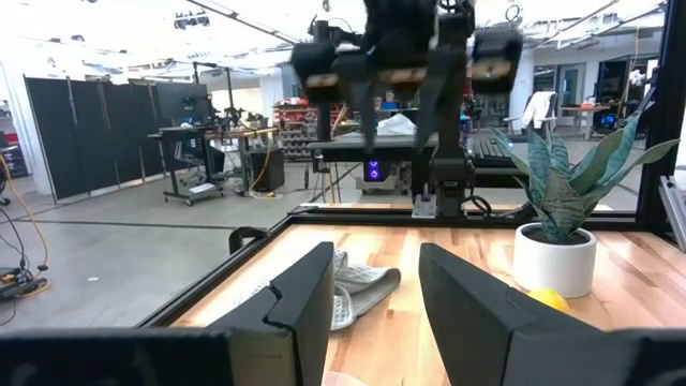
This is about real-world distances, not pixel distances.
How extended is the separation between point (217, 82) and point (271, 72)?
2.525 feet

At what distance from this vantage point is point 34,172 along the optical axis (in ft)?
12.492

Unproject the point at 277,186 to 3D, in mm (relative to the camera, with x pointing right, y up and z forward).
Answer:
(-793, 117, 3994)

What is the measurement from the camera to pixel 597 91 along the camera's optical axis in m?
4.331

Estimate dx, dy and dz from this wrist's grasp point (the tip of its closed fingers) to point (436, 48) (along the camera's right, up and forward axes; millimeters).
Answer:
(59, 131, 153)

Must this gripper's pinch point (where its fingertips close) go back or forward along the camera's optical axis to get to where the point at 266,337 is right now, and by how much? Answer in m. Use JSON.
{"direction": "back", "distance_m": 0.063}

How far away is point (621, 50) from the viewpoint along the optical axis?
4.250 meters

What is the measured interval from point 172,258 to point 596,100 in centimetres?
507.8

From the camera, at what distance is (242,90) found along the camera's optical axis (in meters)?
4.912

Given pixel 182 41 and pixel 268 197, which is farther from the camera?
pixel 182 41

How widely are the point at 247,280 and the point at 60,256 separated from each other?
2.850m

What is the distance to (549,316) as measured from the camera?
0.201 ft

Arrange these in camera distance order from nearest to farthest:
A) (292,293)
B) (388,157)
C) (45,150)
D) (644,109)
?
(292,293) → (644,109) → (388,157) → (45,150)

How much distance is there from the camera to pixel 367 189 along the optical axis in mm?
3475

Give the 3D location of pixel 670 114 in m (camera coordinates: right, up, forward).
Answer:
(0.542, 0.137, 0.574)

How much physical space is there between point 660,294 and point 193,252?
2.582m

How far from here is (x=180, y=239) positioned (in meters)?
2.781

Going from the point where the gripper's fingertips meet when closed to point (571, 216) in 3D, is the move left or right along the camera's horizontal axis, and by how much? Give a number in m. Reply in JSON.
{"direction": "right", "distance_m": 0.282}

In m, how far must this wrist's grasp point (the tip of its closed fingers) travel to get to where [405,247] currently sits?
0.545

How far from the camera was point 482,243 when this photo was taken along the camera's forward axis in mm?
628

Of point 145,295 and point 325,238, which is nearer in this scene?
point 325,238

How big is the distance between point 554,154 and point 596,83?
501.2 cm

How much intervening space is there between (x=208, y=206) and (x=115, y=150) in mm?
1608

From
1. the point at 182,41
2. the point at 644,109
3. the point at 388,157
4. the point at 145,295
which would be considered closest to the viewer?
the point at 644,109

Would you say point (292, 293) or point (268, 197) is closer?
point (292, 293)

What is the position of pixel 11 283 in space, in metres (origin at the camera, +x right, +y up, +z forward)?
(-2.060, -0.537, 2.117)

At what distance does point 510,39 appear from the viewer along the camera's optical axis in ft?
0.851
